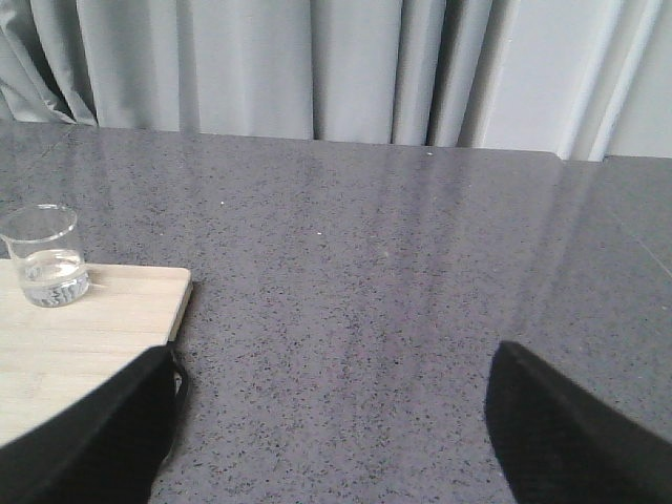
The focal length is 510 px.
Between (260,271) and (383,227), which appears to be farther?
(383,227)

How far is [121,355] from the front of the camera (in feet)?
1.135

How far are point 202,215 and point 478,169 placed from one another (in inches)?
14.44

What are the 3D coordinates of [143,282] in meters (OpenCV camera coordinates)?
(-0.156, 0.034, 0.409)

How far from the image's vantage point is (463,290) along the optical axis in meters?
0.464

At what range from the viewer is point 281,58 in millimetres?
664

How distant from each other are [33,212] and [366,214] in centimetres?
31.5

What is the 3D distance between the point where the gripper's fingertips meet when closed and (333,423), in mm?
234

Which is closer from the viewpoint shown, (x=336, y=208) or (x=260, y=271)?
(x=260, y=271)

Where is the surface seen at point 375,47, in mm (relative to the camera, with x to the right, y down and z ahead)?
(45, -246, 658)

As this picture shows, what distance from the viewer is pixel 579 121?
0.716m

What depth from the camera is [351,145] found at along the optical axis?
725mm

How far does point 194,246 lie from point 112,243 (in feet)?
0.244

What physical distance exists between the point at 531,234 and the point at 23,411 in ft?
1.567

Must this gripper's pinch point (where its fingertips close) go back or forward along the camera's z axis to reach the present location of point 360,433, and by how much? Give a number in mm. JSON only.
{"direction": "forward", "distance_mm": 213}

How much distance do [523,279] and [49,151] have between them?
0.566 meters

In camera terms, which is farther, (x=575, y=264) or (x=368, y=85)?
(x=368, y=85)

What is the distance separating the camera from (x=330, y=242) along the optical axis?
1.684 ft

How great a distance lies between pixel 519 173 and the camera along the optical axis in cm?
68.6

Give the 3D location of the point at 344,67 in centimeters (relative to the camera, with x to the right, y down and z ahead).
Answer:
(0.6, -22.8, 68.0)

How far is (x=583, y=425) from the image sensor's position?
0.259ft

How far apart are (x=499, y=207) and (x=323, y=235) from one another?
0.220m

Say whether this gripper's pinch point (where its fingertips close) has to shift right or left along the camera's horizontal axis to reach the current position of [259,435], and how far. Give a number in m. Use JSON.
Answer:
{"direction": "left", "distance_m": 0.051}

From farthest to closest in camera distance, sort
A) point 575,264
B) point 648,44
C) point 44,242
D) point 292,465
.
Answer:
point 648,44
point 575,264
point 44,242
point 292,465

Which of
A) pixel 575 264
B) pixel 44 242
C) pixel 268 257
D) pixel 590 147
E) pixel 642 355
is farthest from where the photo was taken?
pixel 590 147

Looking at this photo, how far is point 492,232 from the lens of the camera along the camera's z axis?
55.3 cm

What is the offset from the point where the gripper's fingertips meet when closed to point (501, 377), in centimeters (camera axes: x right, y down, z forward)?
(3.3, -0.4, -1.1)
